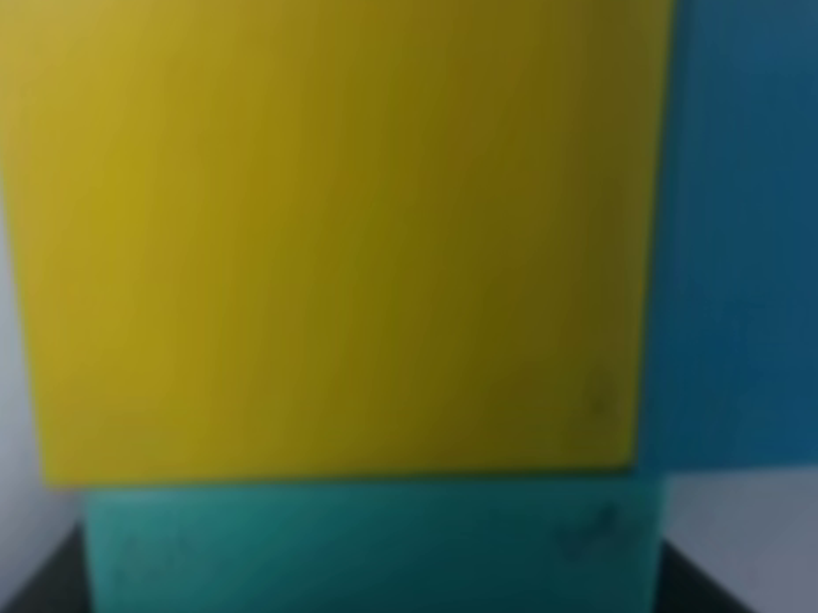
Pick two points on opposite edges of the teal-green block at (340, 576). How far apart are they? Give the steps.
Actual size ≈ 4.8 cm
Endpoints: (89, 576), (656, 576)
Size in pixels = 656 - 89 = 567 px
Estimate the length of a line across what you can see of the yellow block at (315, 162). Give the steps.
Actual size ≈ 4.8 cm
Endpoints: (2, 172), (656, 153)
Size in pixels = √((656 - 2)² + (172 - 153)²) = 654 px
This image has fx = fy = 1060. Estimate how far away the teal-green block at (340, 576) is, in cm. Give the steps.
Distance = focal length × actual size / size in pixels = 1060 × 4.8 / 567 = 9.0 cm
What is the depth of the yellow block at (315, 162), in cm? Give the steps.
Distance = focal length × actual size / size in pixels = 1060 × 4.8 / 654 = 7.8 cm
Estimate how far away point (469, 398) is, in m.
0.084
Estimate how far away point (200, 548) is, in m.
0.089
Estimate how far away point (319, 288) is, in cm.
8.1
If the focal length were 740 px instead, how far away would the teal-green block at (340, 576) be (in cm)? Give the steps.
Distance = focal length × actual size / size in pixels = 740 × 4.8 / 567 = 6.3 cm
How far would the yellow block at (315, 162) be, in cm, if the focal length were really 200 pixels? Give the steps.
Distance = focal length × actual size / size in pixels = 200 × 4.8 / 654 = 1.5 cm
